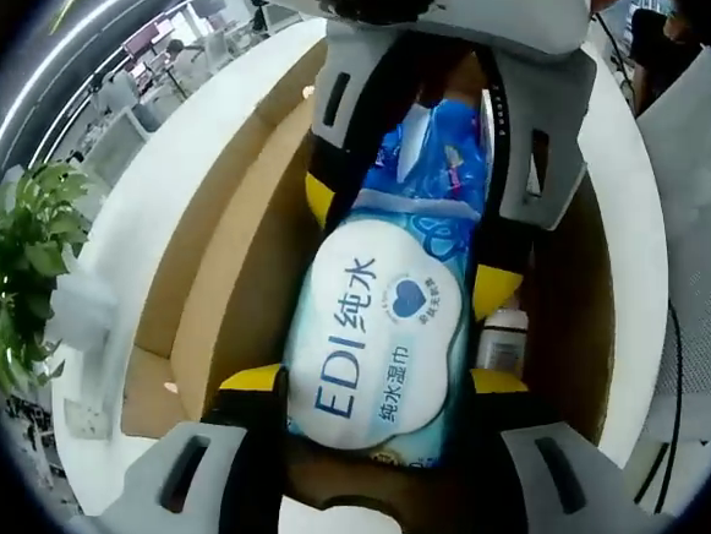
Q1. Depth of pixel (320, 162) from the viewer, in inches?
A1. Approximately 4.7 in.

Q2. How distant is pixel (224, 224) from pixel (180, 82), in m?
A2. About 3.061 m, straight-line.

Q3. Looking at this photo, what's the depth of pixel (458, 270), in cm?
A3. The camera is 11.7 cm from pixel (458, 270).

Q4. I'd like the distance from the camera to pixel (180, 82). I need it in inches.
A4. About 69.9 in.

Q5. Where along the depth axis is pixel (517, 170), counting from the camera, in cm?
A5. That's 6.8 cm.

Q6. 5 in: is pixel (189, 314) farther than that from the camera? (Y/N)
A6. Y

